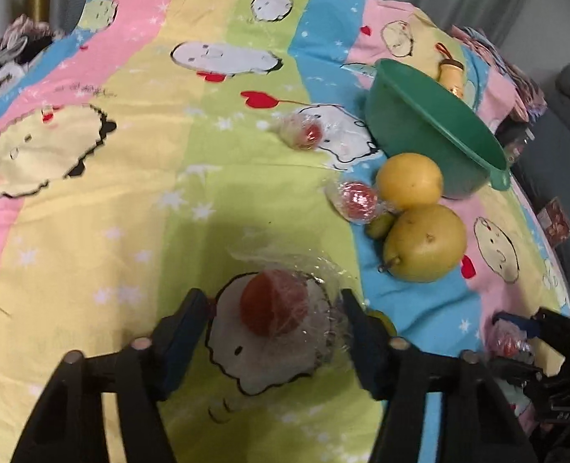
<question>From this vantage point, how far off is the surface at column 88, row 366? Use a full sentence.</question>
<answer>The camera is separated from the surface at column 88, row 366 by 5.9 cm.</answer>
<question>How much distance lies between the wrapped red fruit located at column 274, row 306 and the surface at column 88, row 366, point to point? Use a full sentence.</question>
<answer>The surface at column 88, row 366 lies at a distance from the wrapped red fruit located at column 274, row 306 of about 8.3 cm.</answer>
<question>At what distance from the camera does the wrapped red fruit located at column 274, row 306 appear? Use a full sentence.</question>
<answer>The estimated depth of the wrapped red fruit located at column 274, row 306 from the camera is 11.2 cm.</answer>
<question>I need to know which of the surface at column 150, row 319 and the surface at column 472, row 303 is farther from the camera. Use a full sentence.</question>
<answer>Out of the surface at column 150, row 319 and the surface at column 472, row 303, the one further from the camera is the surface at column 472, row 303.</answer>
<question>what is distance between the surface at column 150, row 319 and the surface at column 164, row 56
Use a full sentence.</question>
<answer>From the surface at column 150, row 319 to the surface at column 164, row 56 it is 34.1 cm.</answer>
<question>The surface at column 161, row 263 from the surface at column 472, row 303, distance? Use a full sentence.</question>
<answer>Measured point to point, the surface at column 161, row 263 and the surface at column 472, row 303 are 23.2 cm apart.</answer>
